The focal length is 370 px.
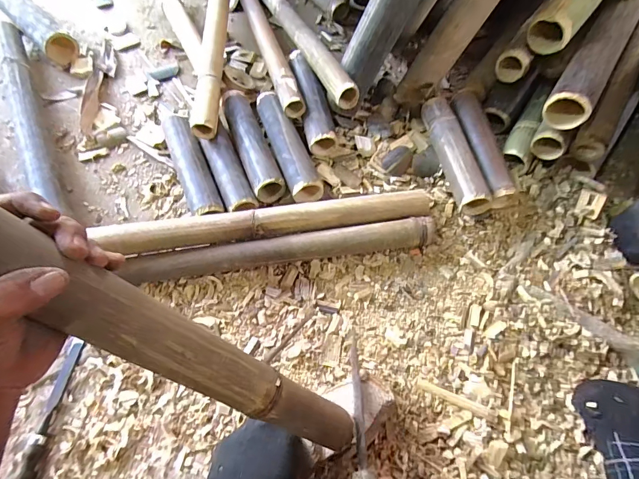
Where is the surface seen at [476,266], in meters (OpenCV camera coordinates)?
(0.273, 0.048, 0.637)

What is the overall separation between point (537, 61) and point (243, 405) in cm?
80.3

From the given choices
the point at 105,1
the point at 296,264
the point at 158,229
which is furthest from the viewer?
the point at 105,1

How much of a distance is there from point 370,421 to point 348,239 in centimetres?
26.9

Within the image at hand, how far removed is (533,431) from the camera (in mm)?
534

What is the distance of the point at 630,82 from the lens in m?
0.675

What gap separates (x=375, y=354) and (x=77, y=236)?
1.484 ft

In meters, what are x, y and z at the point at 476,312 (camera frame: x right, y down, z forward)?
(0.260, 0.120, 0.604)

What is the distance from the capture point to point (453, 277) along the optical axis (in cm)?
63.7

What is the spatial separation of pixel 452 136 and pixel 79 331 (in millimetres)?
647

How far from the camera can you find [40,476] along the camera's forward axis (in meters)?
0.497

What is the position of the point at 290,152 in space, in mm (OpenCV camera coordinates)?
(-53, -160, 670)

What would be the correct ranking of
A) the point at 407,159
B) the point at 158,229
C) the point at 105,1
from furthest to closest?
the point at 105,1 > the point at 407,159 > the point at 158,229

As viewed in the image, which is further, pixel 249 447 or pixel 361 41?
pixel 361 41

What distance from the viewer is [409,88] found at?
754 millimetres

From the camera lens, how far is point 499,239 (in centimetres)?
66.7

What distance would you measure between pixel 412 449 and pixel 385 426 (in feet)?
0.158

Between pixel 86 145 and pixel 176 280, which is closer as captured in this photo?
pixel 176 280

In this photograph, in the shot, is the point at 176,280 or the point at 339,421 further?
the point at 176,280

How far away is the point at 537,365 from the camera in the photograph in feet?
1.880

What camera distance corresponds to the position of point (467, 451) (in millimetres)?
511

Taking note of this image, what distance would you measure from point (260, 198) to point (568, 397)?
0.587 meters

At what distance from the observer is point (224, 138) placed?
71.6 cm
